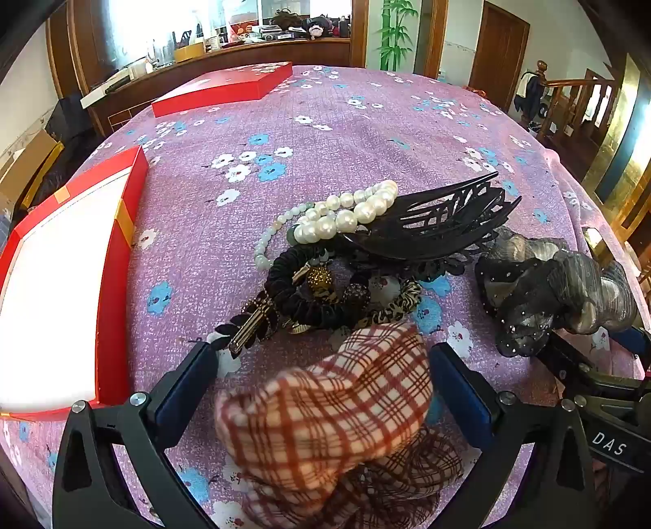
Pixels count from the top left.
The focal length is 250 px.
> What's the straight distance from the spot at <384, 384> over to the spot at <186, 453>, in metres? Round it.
0.10 metres
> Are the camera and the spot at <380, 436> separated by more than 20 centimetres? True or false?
false
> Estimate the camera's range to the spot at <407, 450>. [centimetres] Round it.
8 centimetres
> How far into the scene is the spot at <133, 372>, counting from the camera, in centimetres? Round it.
10 centimetres
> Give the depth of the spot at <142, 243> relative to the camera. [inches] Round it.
6 inches
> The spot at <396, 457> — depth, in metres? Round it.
0.08 metres
